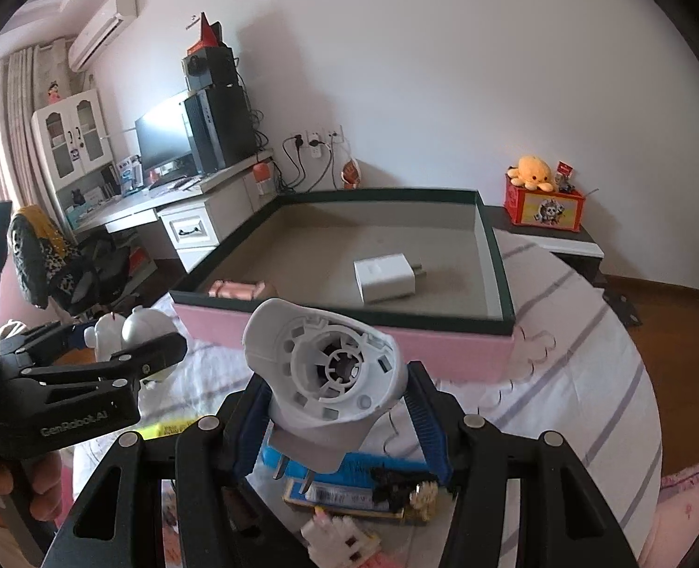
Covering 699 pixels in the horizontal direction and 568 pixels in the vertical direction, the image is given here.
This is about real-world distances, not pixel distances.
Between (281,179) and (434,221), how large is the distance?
1190mm

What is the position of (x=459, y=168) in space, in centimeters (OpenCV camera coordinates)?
(48.6, -51.0, 112.9)

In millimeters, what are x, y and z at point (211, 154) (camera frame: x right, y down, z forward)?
(-568, -547, 1017)

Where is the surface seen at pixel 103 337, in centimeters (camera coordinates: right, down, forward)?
(-15.1, 3.1, 12.6)

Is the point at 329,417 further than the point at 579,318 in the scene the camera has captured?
No

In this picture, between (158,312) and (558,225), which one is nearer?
(158,312)

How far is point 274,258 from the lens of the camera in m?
0.344

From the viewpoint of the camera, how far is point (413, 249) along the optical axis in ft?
1.063

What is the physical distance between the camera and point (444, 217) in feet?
1.141

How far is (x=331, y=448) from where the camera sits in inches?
3.62

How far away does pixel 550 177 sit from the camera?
854 millimetres

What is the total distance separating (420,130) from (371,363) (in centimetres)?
123.4

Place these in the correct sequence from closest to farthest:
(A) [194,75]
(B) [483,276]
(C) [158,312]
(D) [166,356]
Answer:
(D) [166,356]
(C) [158,312]
(B) [483,276]
(A) [194,75]

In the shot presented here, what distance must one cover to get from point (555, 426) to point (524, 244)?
0.236 metres

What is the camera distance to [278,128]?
1.218 m

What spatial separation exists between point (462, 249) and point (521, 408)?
0.199 metres

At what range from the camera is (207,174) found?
1020 millimetres

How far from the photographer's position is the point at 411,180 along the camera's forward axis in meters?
1.225

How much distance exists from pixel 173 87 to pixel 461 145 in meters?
1.595

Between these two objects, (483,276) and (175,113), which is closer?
(483,276)

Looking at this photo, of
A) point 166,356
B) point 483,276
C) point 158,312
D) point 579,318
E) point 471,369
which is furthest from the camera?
point 483,276

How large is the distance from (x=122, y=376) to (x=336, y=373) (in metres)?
0.102

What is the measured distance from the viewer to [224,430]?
6.8cm
